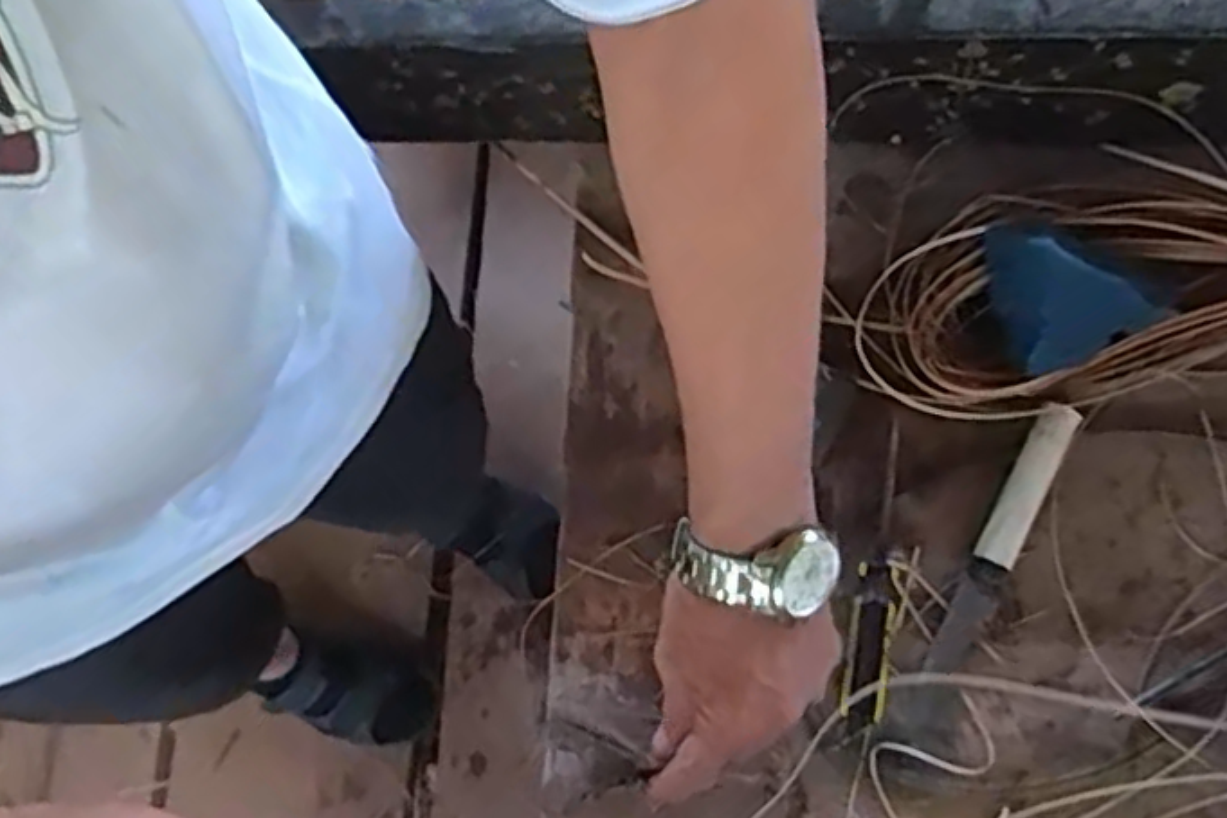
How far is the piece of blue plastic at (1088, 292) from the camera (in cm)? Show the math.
Endpoints: (987, 301), (1167, 301)
Real size ~ 9.6 cm
Size in pixels = 1167 - 987 = 180 px
Focal length ~ 1030 px
Depth = focal length * real size / size in pixels = 1030 * 9.6 / 180 = 54.9 cm
